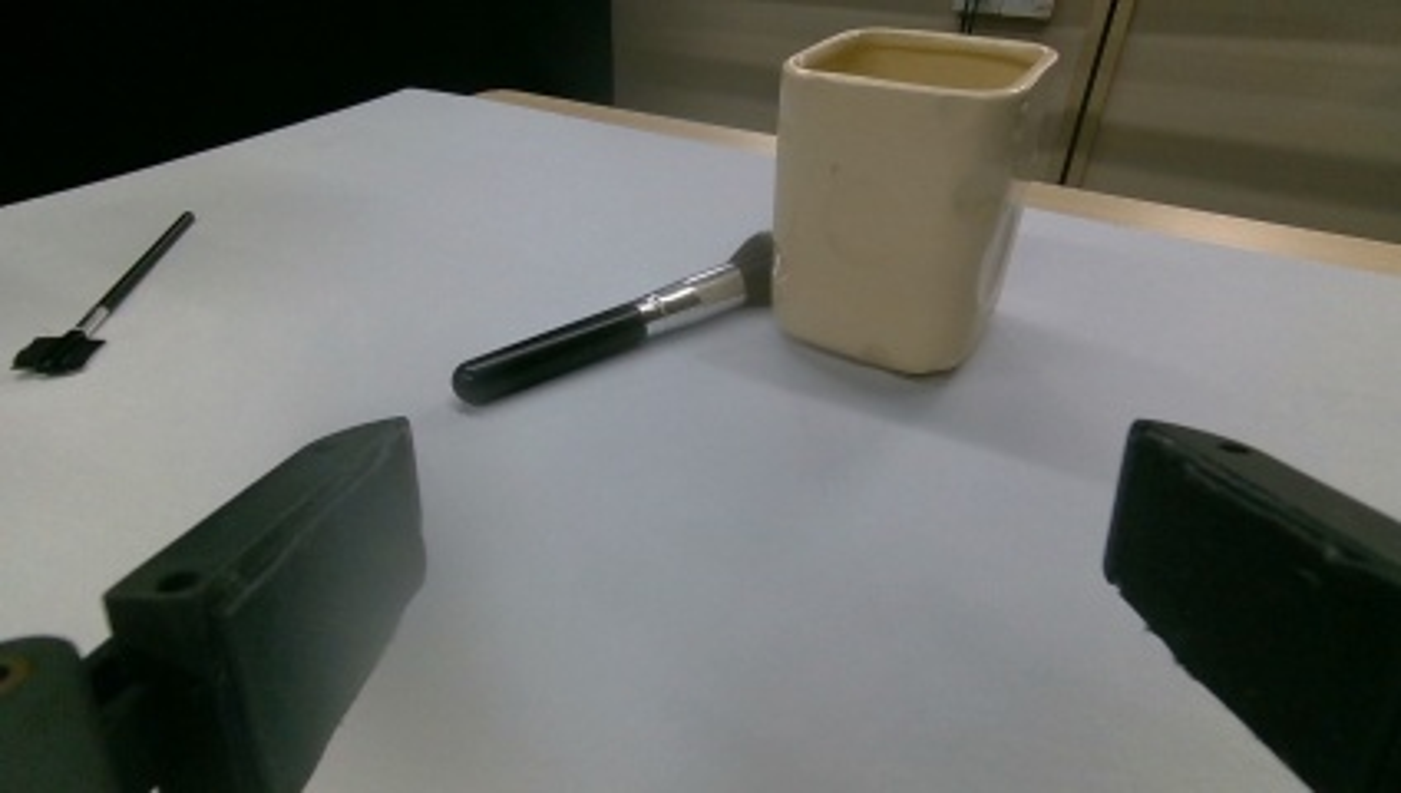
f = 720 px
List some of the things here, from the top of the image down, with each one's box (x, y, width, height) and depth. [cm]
beige ceramic cup: [773, 30, 284, 343], 22.9 cm
black makeup brush: [13, 211, 182, 166], 30.6 cm
black makeup brush: [453, 231, 320, 175], 31.7 cm

